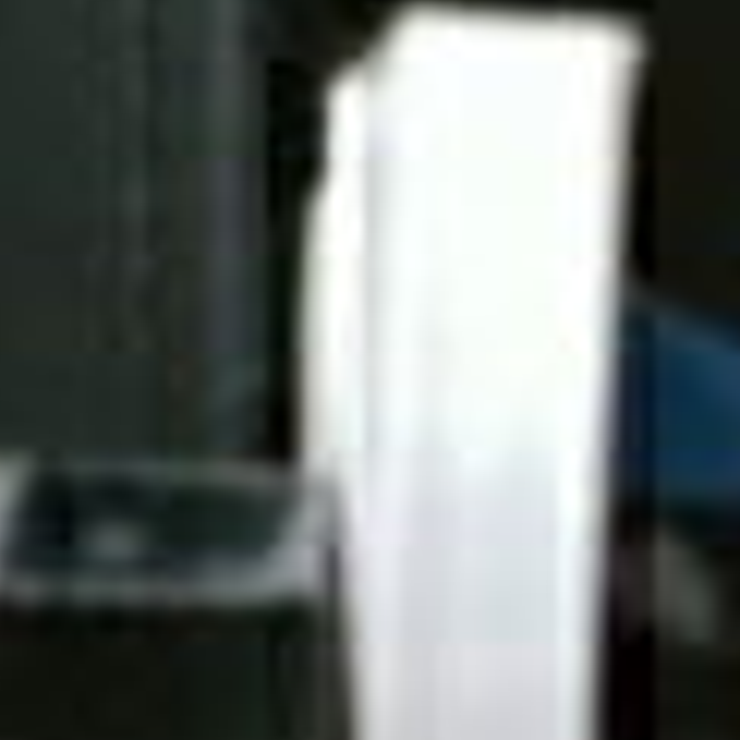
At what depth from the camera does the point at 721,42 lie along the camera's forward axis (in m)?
0.08

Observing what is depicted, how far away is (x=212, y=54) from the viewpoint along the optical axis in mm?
72

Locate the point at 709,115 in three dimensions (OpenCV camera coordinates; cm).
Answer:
(1.5, -1.1, 8.2)

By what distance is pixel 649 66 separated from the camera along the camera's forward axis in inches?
3.16

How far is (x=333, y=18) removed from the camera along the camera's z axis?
7.2 centimetres

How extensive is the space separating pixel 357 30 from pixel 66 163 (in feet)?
0.05

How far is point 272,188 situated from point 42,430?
2.2 cm

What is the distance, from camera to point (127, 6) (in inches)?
2.97

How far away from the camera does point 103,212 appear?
0.08 meters

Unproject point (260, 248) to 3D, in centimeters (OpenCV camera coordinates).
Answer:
(-0.4, -0.5, 7.3)

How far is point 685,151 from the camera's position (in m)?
0.08

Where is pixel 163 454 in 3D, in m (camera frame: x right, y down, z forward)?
(-0.008, 0.003, 0.071)

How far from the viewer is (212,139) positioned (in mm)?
73

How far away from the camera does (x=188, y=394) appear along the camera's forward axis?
0.08m
